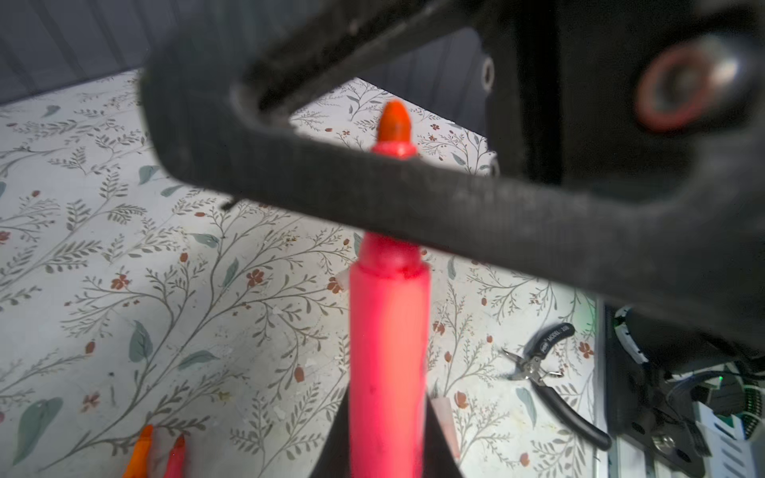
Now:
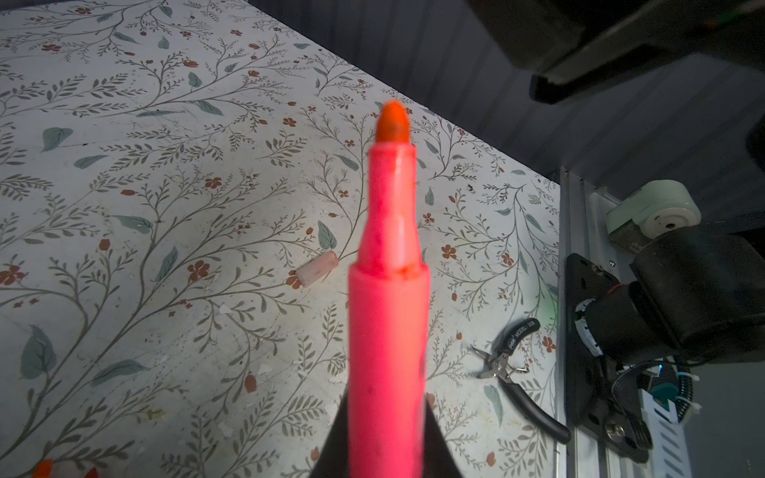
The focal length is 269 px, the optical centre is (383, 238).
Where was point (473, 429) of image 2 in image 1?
[505, 429]
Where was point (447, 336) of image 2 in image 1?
[478, 339]
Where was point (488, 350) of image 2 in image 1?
[519, 354]
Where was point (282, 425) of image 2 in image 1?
[326, 412]
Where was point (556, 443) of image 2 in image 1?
[596, 450]
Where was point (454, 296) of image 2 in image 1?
[484, 301]
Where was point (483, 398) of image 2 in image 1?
[515, 399]
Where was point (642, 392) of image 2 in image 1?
[699, 405]
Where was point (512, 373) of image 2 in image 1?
[545, 376]
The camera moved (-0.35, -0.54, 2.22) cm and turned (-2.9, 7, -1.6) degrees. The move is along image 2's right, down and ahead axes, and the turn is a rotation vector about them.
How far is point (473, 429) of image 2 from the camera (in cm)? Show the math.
Match in image 1: (505, 429)
Lens distortion: small, but non-square pixels can throw off triangulation
Depth by eye ≈ 20.8 cm
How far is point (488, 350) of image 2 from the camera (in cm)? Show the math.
Match in image 1: (519, 354)
Lens distortion: small, but non-square pixels can throw off triangulation
Depth by eye ≈ 24.8 cm
